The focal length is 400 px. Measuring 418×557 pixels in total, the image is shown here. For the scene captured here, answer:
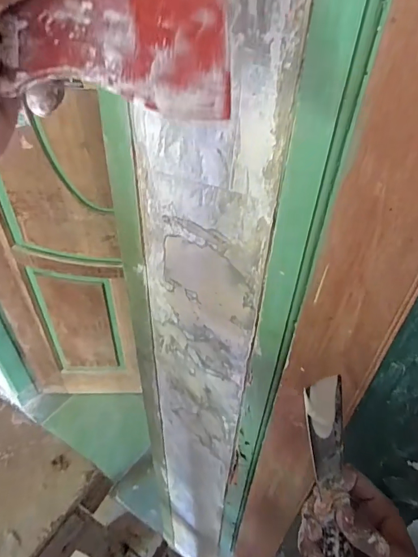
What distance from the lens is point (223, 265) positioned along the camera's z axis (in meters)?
0.365

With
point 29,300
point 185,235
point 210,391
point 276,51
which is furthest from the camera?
point 29,300

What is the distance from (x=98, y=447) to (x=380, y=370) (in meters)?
1.386

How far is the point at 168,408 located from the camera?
0.663 m

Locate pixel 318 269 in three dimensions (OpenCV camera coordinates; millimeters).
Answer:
(84, -7, 295)

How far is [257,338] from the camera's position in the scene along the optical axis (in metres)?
0.399

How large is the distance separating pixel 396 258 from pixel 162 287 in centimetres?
27.4

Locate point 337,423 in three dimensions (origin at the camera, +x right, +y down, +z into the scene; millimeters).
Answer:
(105, 117, 321)

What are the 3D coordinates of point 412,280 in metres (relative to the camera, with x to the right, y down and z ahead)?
(0.133, 0.001, 0.249)

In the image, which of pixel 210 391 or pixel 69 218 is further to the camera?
pixel 69 218

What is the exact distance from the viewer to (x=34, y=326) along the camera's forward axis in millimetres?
1391

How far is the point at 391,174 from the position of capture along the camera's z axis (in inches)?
8.65

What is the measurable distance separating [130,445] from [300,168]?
145.0 centimetres

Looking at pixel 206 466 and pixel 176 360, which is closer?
pixel 176 360

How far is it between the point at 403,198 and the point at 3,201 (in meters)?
1.051

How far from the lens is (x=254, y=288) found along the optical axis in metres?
0.358

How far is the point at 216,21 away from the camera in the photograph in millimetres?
162

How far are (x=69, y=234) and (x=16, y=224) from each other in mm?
133

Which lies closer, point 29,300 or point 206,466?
point 206,466

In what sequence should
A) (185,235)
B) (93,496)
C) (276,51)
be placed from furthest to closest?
(93,496), (185,235), (276,51)

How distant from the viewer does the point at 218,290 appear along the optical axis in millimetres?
392

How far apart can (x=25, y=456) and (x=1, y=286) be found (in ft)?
2.868

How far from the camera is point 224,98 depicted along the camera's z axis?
6.44 inches
